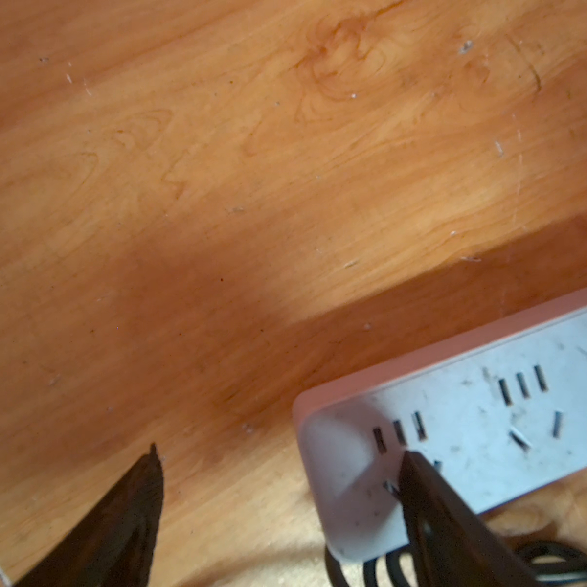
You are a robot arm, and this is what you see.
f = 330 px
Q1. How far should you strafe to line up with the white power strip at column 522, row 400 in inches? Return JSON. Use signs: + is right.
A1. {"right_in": 2.9}

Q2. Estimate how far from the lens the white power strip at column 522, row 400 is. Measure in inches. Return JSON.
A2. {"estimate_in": 3.9}

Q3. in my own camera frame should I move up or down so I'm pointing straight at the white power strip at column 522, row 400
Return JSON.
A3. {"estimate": "up"}

